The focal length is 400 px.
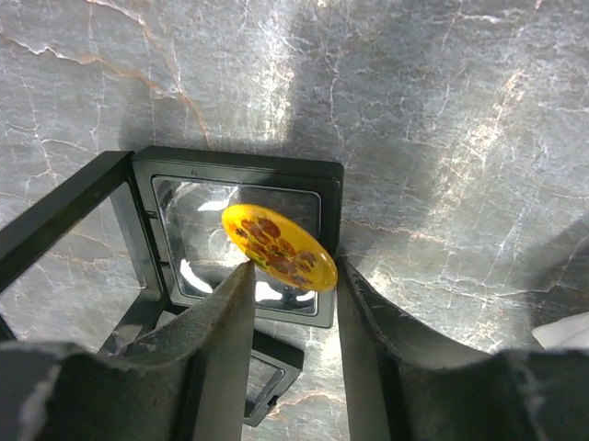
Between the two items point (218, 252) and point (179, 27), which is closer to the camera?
point (179, 27)

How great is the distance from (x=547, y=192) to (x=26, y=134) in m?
0.176

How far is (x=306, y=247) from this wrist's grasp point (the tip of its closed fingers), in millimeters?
24

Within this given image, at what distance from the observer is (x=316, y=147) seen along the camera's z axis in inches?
4.81

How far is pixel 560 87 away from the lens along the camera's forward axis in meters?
0.098

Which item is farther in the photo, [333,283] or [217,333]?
[333,283]

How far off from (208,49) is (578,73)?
96mm

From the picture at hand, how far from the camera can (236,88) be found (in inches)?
4.63

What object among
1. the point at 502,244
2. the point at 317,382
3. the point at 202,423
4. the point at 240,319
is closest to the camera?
the point at 202,423

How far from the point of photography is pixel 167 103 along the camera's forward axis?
0.125 metres

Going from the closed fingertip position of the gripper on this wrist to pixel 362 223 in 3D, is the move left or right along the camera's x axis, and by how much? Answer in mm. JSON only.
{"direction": "right", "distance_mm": 22}

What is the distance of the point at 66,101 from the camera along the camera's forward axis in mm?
133

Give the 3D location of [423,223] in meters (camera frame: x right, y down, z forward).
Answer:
(0.043, 0.001, 0.130)

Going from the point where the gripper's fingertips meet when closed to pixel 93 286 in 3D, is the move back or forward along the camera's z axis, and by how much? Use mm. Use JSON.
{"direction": "forward", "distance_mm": 41}

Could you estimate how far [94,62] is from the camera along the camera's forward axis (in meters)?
0.122

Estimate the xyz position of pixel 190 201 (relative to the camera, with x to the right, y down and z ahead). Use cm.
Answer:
(-3.5, -0.6, 13.6)

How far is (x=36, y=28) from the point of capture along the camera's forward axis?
120mm

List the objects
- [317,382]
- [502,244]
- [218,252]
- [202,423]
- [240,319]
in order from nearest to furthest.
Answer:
[202,423] < [240,319] < [502,244] < [218,252] < [317,382]

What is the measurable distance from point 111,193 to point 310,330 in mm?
98

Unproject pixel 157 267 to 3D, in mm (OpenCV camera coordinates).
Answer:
(-54, 19, 157)

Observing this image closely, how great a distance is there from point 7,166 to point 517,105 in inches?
7.05

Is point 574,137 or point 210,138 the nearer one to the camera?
point 574,137

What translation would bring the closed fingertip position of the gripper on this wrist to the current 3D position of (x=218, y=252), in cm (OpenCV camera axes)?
(-2.9, -0.7, 0.2)

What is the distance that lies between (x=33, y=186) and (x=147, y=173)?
6.3cm

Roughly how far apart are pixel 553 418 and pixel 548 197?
0.105m

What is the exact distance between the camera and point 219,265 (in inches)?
6.09

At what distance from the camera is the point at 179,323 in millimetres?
89
